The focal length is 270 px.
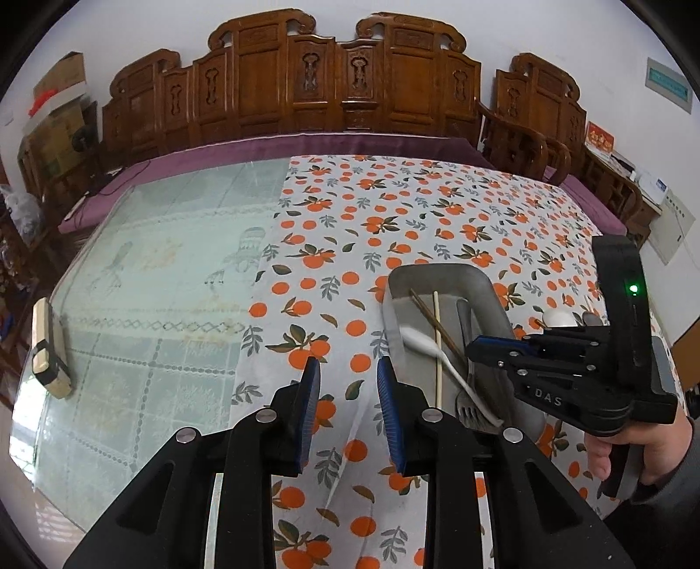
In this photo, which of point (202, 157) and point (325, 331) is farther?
point (202, 157)

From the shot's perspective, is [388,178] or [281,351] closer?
[281,351]

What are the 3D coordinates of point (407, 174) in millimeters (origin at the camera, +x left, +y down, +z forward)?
(-128, -274, 544)

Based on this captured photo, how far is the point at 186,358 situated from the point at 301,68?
126.4 cm

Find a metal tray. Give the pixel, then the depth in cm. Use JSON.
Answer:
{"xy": [490, 289], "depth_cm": 27.3}

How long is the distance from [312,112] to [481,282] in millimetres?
1143

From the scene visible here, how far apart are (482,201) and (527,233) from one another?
0.387 ft

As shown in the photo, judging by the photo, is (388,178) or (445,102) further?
(445,102)

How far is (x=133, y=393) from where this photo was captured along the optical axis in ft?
0.755

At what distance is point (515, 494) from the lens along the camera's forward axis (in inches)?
1.63

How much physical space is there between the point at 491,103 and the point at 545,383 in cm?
150.8

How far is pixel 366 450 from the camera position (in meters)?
0.215

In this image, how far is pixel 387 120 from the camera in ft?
3.402

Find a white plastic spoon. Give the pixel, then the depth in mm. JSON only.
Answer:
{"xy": [433, 350], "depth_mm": 269}

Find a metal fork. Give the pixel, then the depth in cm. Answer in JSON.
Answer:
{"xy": [466, 407], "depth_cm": 23.8}

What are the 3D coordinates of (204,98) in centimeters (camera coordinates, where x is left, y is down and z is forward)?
(70.8, -97.4, 90.2)

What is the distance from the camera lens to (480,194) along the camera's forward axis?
20.22 inches

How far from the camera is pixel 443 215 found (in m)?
0.445

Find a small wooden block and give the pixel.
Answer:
(50,347)

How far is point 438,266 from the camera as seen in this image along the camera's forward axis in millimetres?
290

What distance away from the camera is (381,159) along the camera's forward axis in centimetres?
58.9
